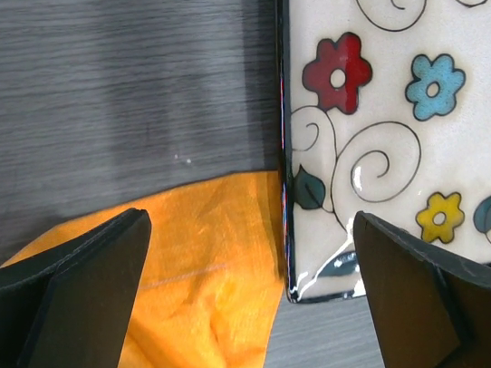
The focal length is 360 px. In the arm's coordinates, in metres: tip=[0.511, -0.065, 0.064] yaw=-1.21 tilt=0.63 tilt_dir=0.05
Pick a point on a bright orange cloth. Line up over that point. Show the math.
Bright orange cloth: at (208, 297)
Going straight down, the gripper lands at: (235, 190)
Offset right in the image ≈ -0.016 m
Offset up in the image ≈ -0.049 m
Image right, in the arm's axes = (cos(yaw), sin(yaw)) = (cos(-1.21), sin(-1.21)) = (0.353, -0.936)
Image up, in the arm's axes = (-sin(yaw), cos(yaw)) = (0.936, 0.353)
Move = offset right * image right + offset up * image up = -0.016 * (0.353, -0.936) + (-0.049) * (0.936, 0.353) = (-0.052, -0.002) m
Target = tip + move = (0.511, -0.065) + (-0.052, -0.002) = (0.459, -0.067) m
Distance to move = sqrt((-0.052)^2 + (-0.002)^2) = 0.052 m
Lined up to begin with (within 0.02 m)? 0.052 >= 0.02, so no
